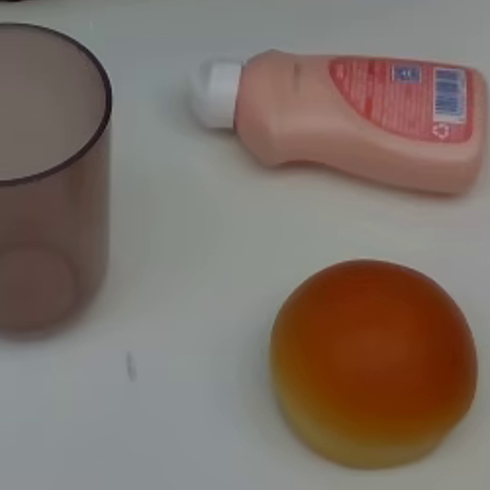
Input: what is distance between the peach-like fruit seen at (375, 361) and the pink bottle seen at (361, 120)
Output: roughly 112 mm
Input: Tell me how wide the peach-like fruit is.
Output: roughly 66 mm
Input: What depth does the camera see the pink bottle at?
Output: roughly 450 mm
